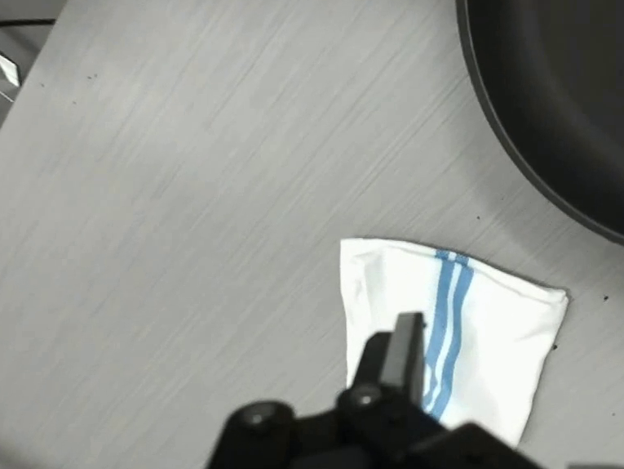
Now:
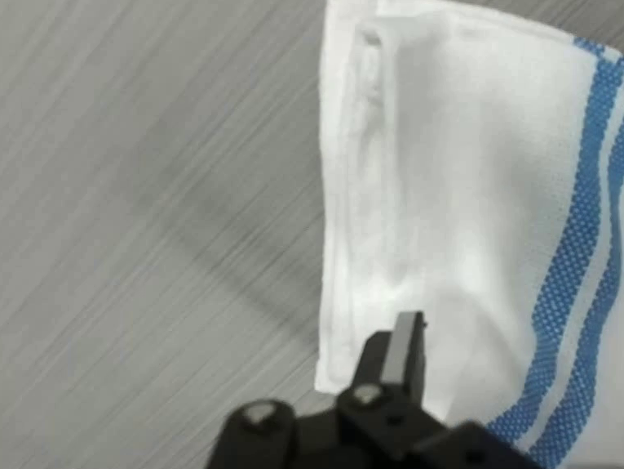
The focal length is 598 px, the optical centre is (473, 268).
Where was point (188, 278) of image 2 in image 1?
[286, 348]
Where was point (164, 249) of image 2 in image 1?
[276, 336]
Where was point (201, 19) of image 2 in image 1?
[289, 248]
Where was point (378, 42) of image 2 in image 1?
[356, 263]
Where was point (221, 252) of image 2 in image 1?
[300, 336]
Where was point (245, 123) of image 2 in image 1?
[308, 285]
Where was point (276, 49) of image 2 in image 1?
[319, 257]
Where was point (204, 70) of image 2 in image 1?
[291, 266]
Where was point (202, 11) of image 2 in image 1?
[289, 245]
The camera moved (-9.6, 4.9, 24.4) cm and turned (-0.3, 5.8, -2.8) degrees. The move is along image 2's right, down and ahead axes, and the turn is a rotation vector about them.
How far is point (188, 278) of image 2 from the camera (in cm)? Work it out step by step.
In image 1: (286, 348)
Lens distortion: small
With the camera's turn undone = (286, 348) rotated by (0.3, -5.8, 2.8) degrees = (213, 337)
Disparity in y = 337 − 278 = 59 px
Pixels from centre = 337 − 268 = 69 px
Depth = (focal length × move down − pixels from centre × move ahead) / disparity = (598 × 4.9 − 69 × 24.4) / 59 = (2930.2 − 1683.6) / 59 = 1246.6 / 59 = 21.1 cm
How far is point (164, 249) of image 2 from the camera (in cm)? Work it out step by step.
In image 1: (276, 336)
Lens distortion: small
With the camera's turn undone = (276, 336) rotated by (0.3, -5.8, 2.8) degrees = (203, 324)
Disparity in y = 324 − 249 = 75 px
Pixels from centre = 324 − 268 = 56 px
Depth = (focal length × move down − pixels from centre × move ahead) / disparity = (598 × 4.9 − 56 × 24.4) / 75 = (2930.2 − 1366.4) / 75 = 1563.8 / 75 = 20.9 cm
